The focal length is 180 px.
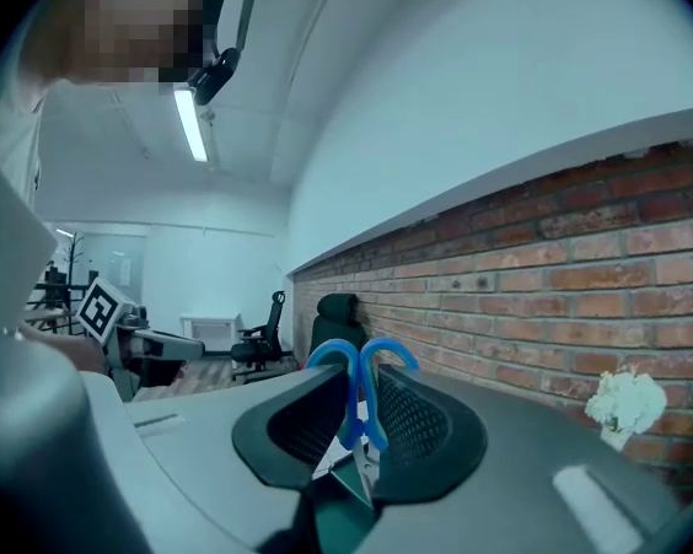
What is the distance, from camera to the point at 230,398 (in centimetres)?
5.8

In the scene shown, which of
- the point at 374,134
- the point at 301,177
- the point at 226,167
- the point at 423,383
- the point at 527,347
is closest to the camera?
the point at 423,383

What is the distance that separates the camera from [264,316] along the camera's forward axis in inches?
115.95

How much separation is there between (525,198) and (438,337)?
0.471 m

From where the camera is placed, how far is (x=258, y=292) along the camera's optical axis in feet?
9.665

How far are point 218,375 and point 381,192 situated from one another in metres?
2.721

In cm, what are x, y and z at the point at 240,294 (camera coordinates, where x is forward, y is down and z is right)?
(282.1, 27.9, -172.5)

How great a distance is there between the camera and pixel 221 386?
5.750 ft

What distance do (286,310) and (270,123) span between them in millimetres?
2763

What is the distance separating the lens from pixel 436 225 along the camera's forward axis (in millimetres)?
571

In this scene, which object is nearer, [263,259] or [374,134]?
[374,134]

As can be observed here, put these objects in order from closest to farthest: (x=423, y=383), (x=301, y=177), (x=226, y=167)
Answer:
(x=423, y=383) < (x=301, y=177) < (x=226, y=167)

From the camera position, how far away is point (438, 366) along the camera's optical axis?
0.529 m

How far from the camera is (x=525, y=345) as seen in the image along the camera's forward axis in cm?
30.3

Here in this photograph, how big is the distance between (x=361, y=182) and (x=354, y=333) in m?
0.722

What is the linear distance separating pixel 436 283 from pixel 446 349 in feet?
0.708

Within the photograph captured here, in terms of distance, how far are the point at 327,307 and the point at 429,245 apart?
710mm

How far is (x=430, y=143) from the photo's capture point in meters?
0.431

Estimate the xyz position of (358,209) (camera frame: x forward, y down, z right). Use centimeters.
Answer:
(80.8, -30.6, 5.0)

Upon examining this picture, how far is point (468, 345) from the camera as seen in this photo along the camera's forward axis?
441 millimetres

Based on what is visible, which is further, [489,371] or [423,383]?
[489,371]

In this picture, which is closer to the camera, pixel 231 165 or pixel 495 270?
pixel 495 270

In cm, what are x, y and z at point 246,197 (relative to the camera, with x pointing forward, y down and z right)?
(296.0, -139.8, -178.8)
